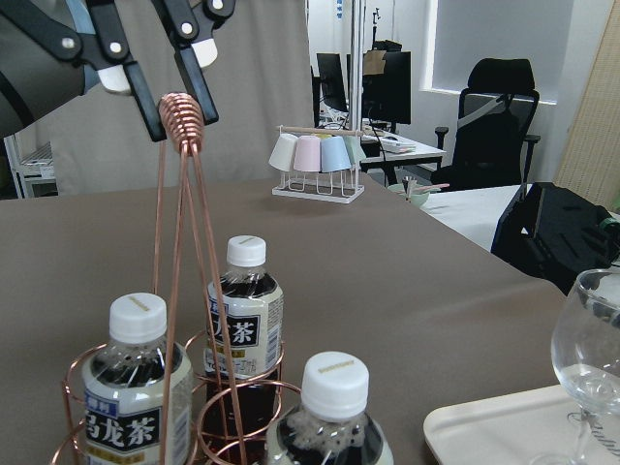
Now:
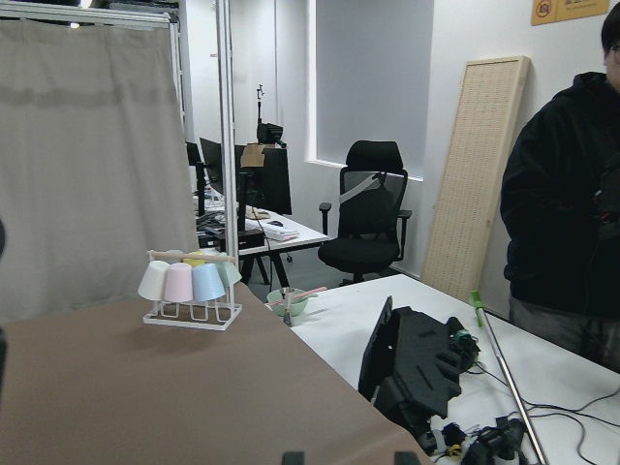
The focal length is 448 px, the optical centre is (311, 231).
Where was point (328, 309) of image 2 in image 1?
[450, 206]
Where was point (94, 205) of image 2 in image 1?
[223, 102]
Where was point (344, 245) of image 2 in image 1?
[459, 171]
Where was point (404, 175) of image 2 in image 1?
[534, 99]
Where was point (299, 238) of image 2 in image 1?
[416, 152]
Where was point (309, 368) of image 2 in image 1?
[438, 234]
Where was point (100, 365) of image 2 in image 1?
[237, 218]
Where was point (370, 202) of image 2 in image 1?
[492, 127]
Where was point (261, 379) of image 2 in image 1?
[388, 237]
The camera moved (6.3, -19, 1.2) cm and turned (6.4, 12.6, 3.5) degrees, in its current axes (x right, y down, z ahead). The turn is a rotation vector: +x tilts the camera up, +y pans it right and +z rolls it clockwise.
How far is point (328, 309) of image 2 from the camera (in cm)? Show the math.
In image 1: (450, 206)
Lens distortion: small
Corrected for the turn = (450, 206) rotated by (-6.4, -12.6, -3.5) degrees = (347, 251)
Shift in y = 251 − 309 = -58 px
Pixels from centre = 251 − 231 = 20 px
Depth = (focal length × move down − pixels from centre × move ahead) ÷ shift = (448 × (-19) − 20 × 1.2) ÷ (-58) = (-8512 − 24) ÷ (-58) = -8536 ÷ (-58) = 147.2 cm
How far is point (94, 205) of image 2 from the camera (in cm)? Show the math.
In image 1: (223, 102)
Lens distortion: small
Corrected for the turn = (223, 102) rotated by (-6.4, -12.6, -3.5) degrees = (111, 157)
Shift in y = 157 − 205 = -48 px
Pixels from centre = 157 − 231 = -74 px
Depth = (focal length × move down − pixels from centre × move ahead) ÷ shift = (448 × (-19) − (-74) × 1.2) ÷ (-48) = (-8512 − (-88.8)) ÷ (-48) = -8423.2 ÷ (-48) = 175.5 cm
